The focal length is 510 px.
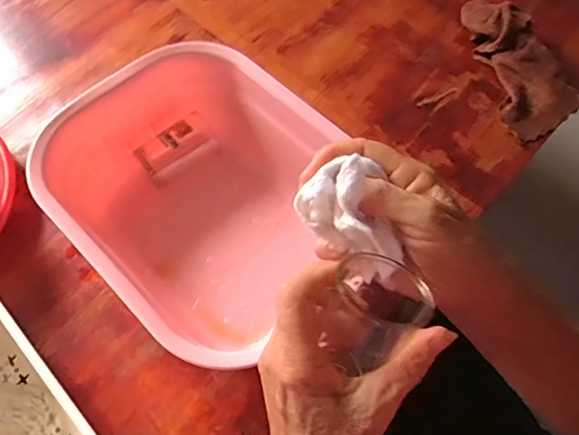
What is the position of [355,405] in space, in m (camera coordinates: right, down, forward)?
(0.034, 0.098, 0.269)

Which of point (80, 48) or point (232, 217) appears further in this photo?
point (80, 48)

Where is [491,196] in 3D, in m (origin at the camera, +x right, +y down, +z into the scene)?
(0.225, -0.024, 0.576)

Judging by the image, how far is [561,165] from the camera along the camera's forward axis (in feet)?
5.369

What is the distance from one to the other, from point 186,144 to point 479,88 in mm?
371

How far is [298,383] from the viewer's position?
0.260 m

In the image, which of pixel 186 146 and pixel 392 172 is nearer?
pixel 392 172

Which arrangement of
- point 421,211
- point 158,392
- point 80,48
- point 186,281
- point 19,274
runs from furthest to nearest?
point 80,48 → point 19,274 → point 186,281 → point 158,392 → point 421,211

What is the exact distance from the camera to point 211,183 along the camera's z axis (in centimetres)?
56.4

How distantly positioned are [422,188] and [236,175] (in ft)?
0.948

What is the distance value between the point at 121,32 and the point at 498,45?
0.482 m

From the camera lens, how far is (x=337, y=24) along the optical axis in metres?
0.688

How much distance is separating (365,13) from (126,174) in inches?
15.45

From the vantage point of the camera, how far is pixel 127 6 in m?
0.692

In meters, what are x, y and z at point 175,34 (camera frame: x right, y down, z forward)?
(-0.154, -0.246, 0.681)

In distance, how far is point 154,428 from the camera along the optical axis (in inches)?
17.70

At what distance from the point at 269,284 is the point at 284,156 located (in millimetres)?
131

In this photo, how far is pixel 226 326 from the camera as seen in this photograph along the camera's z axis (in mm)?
486

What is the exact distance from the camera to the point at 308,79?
2.110 ft

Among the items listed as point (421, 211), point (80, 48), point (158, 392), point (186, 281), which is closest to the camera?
point (421, 211)

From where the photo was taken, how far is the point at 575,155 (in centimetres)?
162.9

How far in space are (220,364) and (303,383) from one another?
120mm

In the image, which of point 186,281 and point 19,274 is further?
point 19,274
